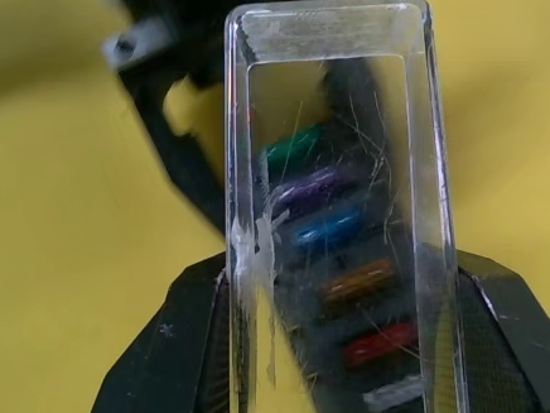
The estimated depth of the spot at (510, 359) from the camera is 6.2 cm.
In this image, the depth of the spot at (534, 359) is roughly 6.2 cm.
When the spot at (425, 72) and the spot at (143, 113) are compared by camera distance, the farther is the spot at (143, 113).
